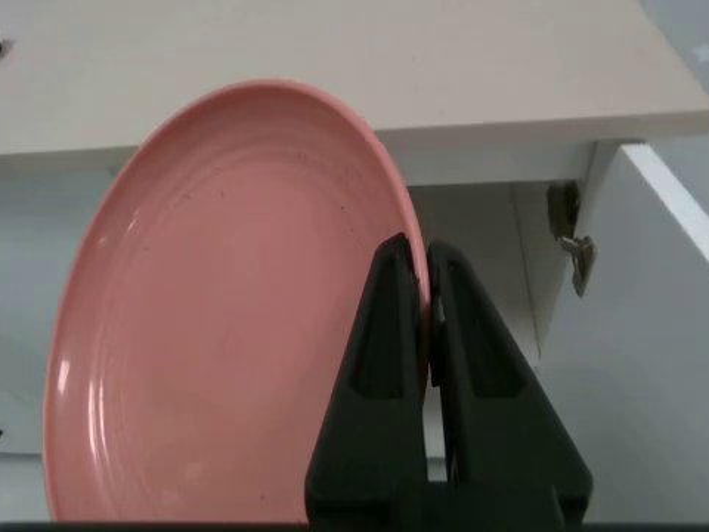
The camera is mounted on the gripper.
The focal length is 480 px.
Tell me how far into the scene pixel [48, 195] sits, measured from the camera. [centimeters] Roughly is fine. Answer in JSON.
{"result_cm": 41}
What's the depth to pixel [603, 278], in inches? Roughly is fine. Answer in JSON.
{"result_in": 14}
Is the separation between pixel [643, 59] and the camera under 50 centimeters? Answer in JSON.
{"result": true}
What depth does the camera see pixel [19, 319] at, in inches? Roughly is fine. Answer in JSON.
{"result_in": 23}
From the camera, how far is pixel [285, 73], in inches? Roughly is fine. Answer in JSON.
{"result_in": 15}
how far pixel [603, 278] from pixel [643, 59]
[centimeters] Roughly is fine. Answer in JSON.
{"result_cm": 16}
